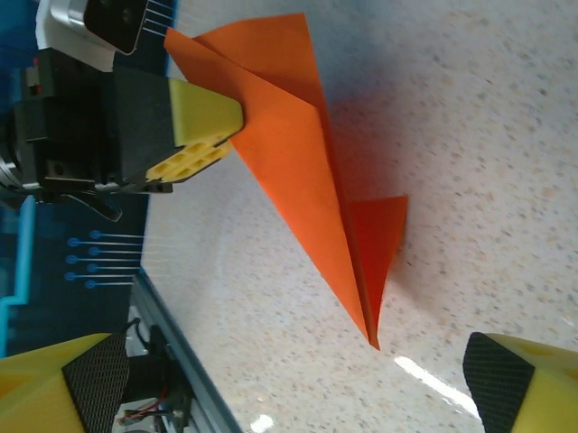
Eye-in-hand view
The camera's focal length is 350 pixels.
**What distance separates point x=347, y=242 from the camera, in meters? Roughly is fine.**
The camera is 0.18 m from point x=347, y=242.

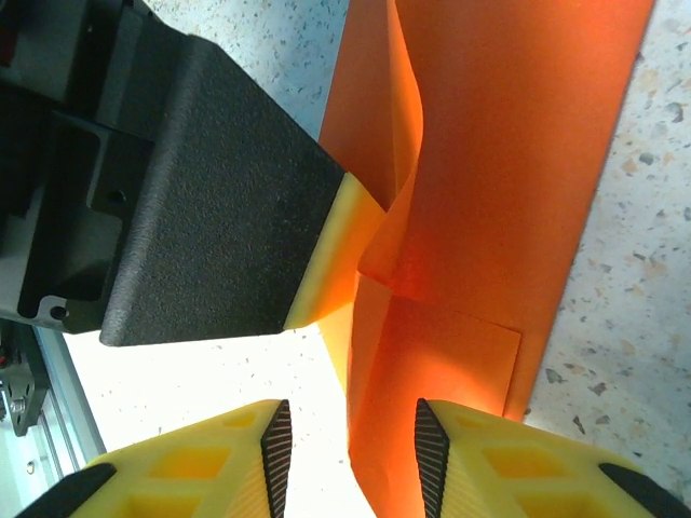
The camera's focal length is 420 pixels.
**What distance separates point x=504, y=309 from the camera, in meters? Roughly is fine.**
The camera is 0.11 m from point x=504, y=309.

